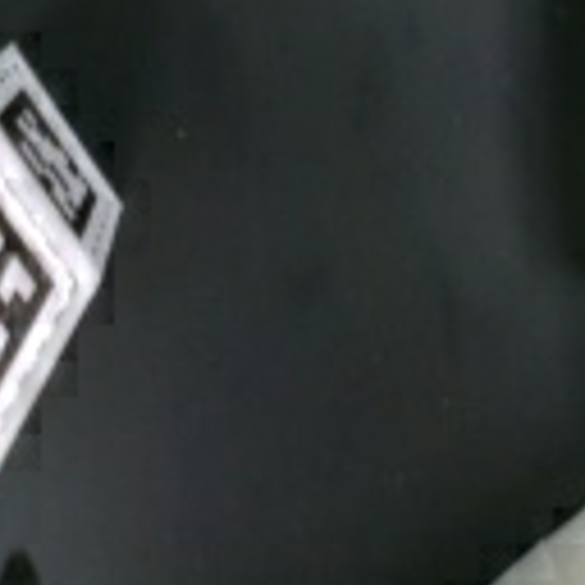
1. Estimate depth: point column 121, row 134. Reply in plain English.
Around 162 mm.
2. Which one is deeper in the image, point column 2, row 390 or point column 253, row 541? Reply in plain English.
That would be point column 253, row 541.
3. Depth of point column 139, row 20 from the viewer? Reply in plain English.
Approximately 158 mm.
